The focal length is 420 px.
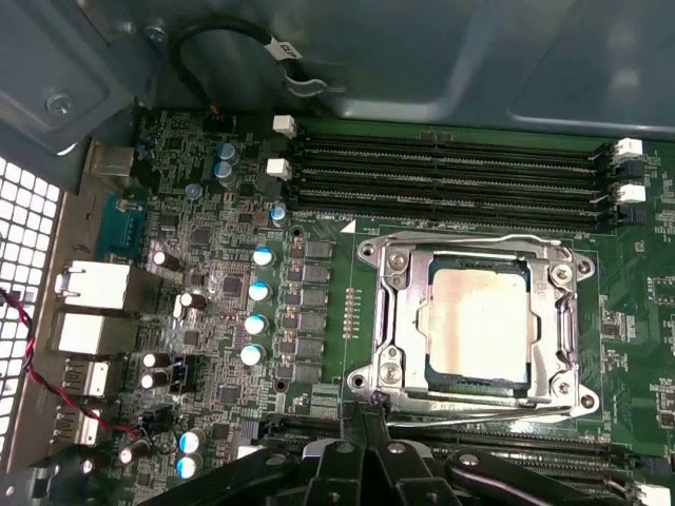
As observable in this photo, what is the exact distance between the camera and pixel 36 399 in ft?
0.487

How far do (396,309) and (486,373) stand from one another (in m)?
0.044

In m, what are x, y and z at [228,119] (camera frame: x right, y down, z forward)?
(-0.052, -0.067, 0.201)

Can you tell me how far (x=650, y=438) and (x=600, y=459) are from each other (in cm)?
2.4

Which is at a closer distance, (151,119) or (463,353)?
(463,353)

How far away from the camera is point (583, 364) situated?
0.175 meters

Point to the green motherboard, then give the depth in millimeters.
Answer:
(315, 305), 176 millimeters

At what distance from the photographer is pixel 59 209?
0.509 ft

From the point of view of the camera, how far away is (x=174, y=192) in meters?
0.194

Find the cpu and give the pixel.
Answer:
(480,318)

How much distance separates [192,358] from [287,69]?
12.7cm

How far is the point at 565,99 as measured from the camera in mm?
173

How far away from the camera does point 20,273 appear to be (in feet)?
0.458

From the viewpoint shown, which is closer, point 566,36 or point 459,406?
point 566,36

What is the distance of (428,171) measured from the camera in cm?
18.9

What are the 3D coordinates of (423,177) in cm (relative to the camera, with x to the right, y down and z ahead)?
(4.0, -3.7, 19.1)

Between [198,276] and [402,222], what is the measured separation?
0.094 metres

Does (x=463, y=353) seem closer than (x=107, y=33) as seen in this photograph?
No

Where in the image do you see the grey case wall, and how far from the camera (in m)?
[423,53], 0.156 m

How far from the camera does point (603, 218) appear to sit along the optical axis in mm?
177
